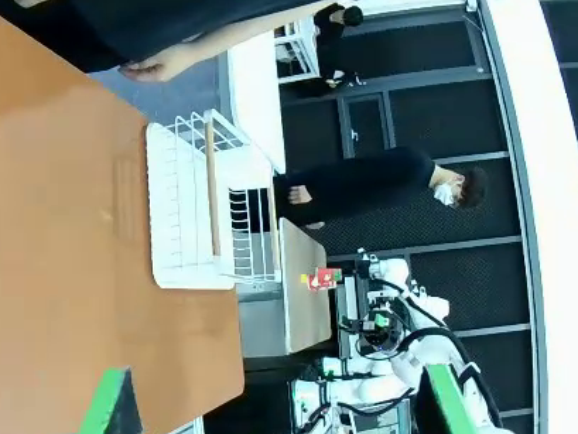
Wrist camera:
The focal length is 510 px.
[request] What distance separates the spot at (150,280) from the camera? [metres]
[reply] About 0.88 m.
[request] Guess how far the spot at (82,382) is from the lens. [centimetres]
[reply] 64 cm, roughly.
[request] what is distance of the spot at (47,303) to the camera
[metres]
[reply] 0.59 m or so.
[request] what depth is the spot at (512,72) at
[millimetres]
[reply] The spot at (512,72) sits about 4765 mm away.
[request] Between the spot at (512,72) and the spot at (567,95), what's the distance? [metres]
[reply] That's roughly 0.61 m.
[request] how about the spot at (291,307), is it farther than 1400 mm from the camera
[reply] yep
